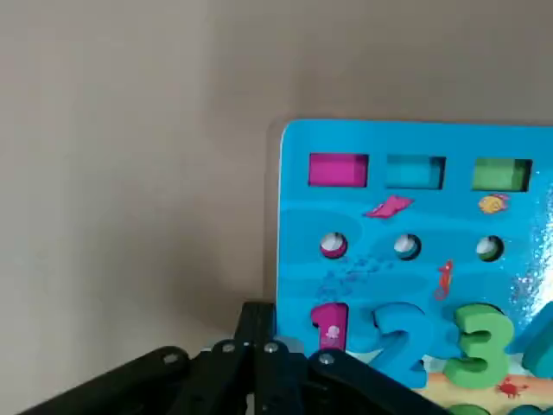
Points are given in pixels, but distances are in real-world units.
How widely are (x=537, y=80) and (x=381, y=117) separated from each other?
0.219 ft

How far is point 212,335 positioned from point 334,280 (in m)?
0.07

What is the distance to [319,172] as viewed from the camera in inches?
5.28

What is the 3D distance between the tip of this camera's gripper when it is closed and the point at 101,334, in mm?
77

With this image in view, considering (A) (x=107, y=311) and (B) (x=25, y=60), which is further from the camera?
(A) (x=107, y=311)

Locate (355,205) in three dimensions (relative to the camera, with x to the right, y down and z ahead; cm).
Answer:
(3.1, -0.3, 13.4)

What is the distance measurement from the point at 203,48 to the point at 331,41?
5.2 cm

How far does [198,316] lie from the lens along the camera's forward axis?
0.16m

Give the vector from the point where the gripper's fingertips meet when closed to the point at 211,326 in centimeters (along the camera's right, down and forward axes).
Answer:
(-2.3, 0.4, 0.3)

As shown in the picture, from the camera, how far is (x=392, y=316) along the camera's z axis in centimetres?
13.8

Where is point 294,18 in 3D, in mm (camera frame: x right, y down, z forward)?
(7, -78, 134)

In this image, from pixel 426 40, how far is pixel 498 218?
78mm

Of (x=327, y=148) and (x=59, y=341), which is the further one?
(x=59, y=341)

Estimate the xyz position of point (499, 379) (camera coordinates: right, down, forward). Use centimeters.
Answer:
(9.4, 7.1, 14.1)

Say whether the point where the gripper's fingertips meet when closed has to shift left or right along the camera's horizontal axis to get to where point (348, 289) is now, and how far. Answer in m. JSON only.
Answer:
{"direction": "right", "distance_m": 0.038}

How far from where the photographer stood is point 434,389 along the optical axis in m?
0.15

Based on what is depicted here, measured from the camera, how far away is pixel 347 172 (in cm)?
13.4

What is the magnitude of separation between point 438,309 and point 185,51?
0.494 feet

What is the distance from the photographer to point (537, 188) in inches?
5.25

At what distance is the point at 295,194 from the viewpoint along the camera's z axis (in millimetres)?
133

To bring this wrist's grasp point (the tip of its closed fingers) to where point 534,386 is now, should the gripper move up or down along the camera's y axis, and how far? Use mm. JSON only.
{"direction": "down", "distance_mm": 27}

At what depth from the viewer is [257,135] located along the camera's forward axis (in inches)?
5.62

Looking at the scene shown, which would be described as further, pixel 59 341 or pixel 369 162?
pixel 59 341

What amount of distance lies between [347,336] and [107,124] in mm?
137

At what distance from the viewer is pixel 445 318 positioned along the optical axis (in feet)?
0.47
